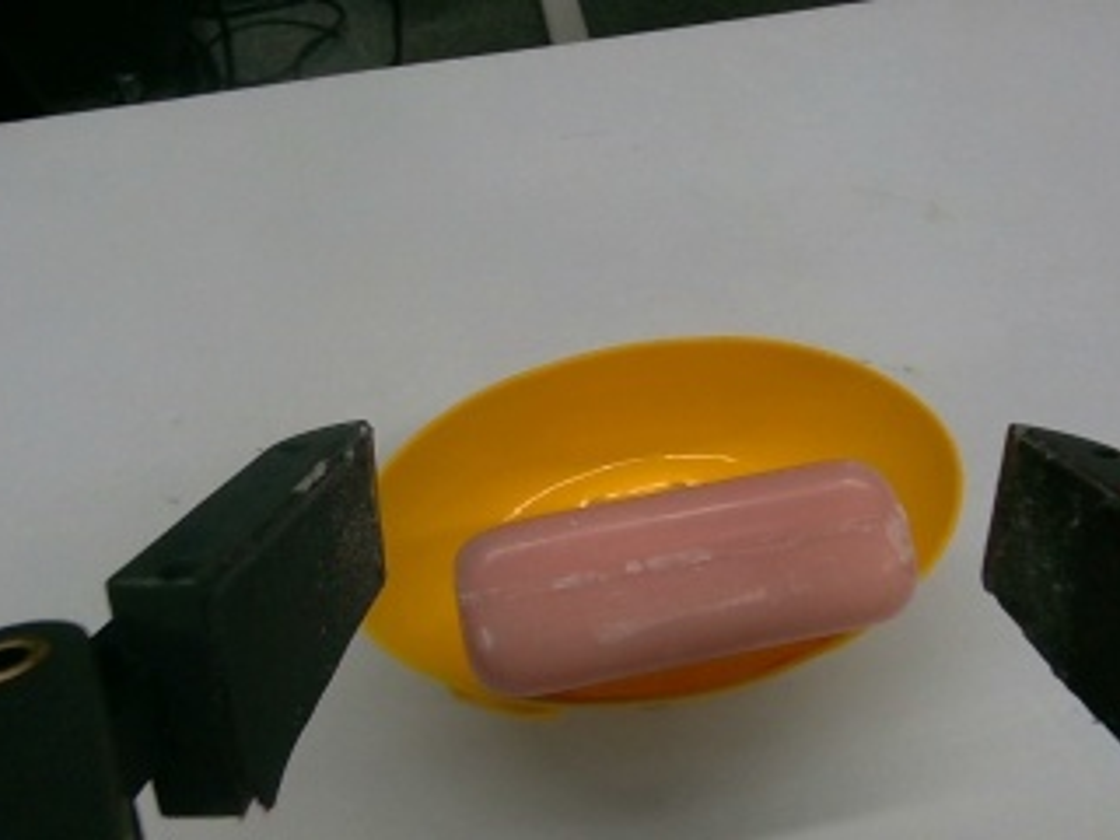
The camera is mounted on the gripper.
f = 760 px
What's the depth of the yellow dish in this frame?
~18.1 centimetres
Width of the pink soap bar please.
~2.8 centimetres
What is the longest dimension of the pink soap bar?
~7.4 centimetres
Roughly how far is the yellow dish at (642, 418) from the pink soap bar at (687, 575) in the actual scene?
~6.3 centimetres
How far does the pink soap bar lie from the point of view of this shot?
~12.3 centimetres
